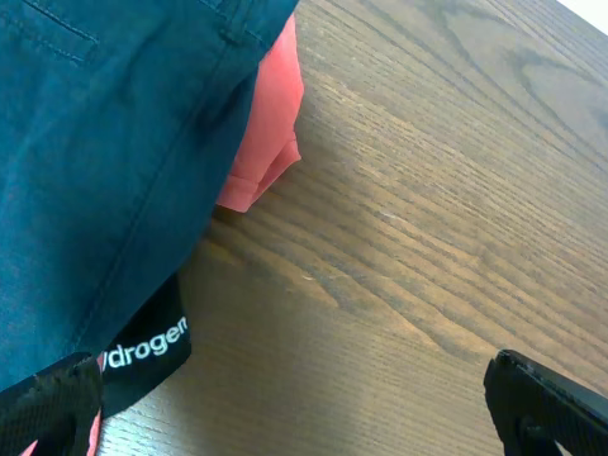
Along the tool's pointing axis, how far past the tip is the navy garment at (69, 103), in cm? 11.2
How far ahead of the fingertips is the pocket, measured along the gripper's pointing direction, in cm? 13.4
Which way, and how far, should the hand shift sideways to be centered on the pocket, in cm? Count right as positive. -11.3
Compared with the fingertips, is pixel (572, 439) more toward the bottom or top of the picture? bottom
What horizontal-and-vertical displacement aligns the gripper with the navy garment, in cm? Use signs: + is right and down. (-9.8, -4.3)
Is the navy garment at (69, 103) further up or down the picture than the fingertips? up
